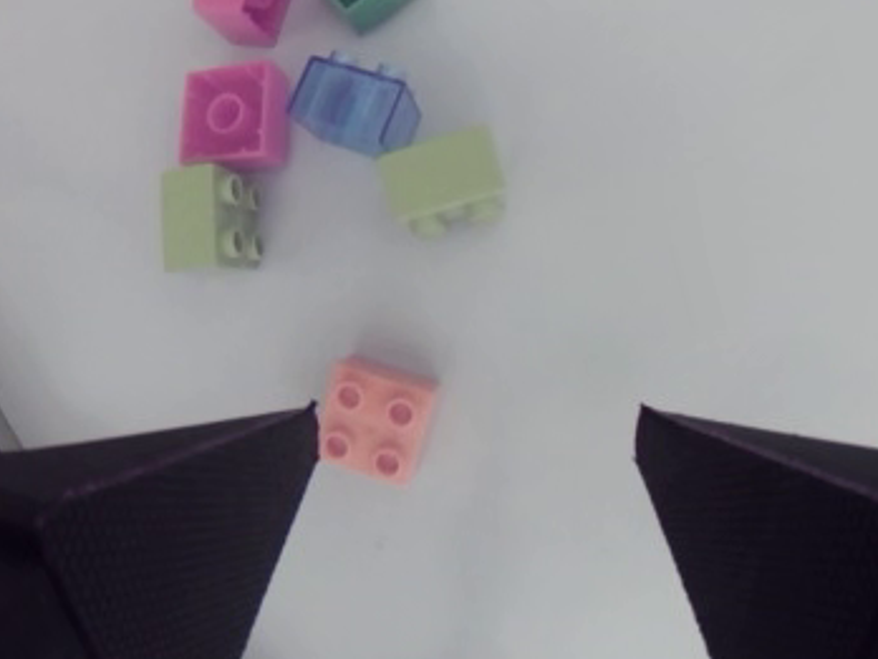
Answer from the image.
From the viewpoint of this photo, the salmon-orange brick is 16.3 cm away.
From the viewpoint of this photo, the loose bricks is 15.4 cm away.
To fit around the salmon-orange brick, the fingers should spread 3.2 cm.
